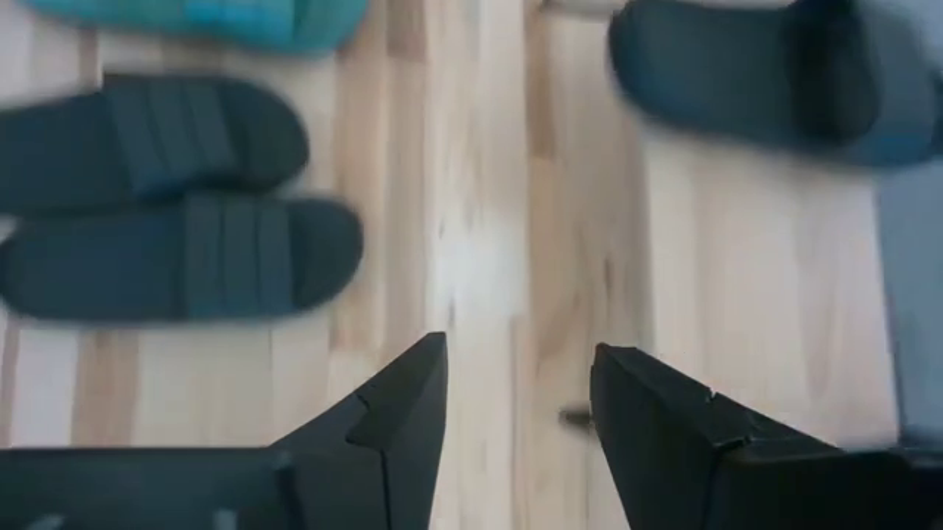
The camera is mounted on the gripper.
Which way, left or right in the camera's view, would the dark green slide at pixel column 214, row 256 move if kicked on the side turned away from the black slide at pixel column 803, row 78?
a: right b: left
a
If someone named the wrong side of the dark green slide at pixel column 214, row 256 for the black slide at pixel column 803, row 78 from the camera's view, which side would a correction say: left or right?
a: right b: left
a
